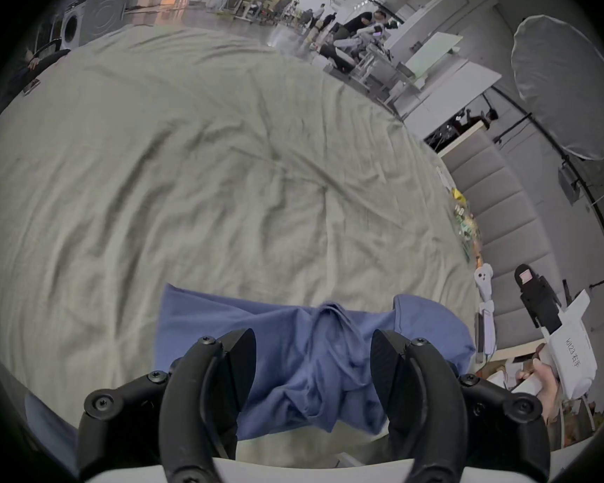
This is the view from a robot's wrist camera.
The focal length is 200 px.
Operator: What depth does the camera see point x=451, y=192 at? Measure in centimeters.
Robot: 74.7 centimeters
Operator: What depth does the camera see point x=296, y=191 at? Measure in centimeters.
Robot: 27.6 centimeters
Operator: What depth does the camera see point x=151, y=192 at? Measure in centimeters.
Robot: 17.6 centimeters
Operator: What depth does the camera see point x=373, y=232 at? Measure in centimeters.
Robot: 32.5 centimeters
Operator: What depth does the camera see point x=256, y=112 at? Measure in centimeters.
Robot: 31.1 centimeters
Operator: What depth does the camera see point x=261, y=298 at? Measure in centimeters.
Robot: 19.6 centimeters
